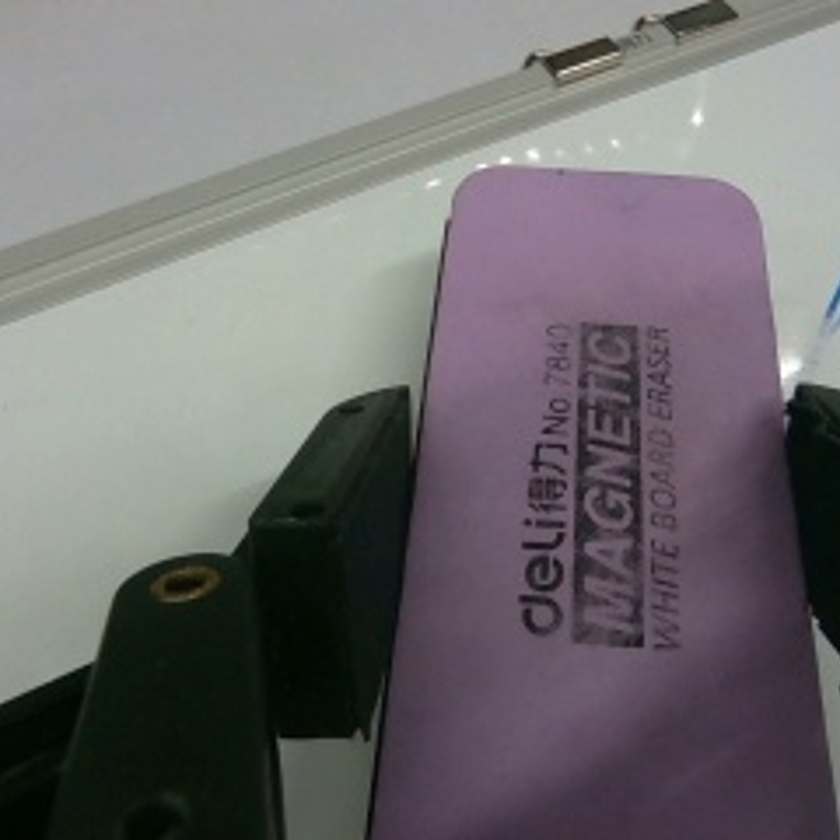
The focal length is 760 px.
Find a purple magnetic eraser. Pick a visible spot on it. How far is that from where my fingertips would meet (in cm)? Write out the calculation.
Where the fingertips would meet: pixel (597, 464), depth ≈ 11.2 cm
Purple magnetic eraser: pixel (603, 712), depth ≈ 7.5 cm
Ahead = object depth - fingertip depth = 7.5 - 11.2 = -3.7 cm
Right of the fingertips ≈ -0.3 cm
Down from the fingertips ≈ 2.2 cm
Total distance = √(ahead² + right² + down²) = √((-3.7)² + (-0.3)² + 2.2²) = 4.3 cm
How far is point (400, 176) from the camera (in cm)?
16.0
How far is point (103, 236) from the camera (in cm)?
15.1
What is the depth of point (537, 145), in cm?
16.6
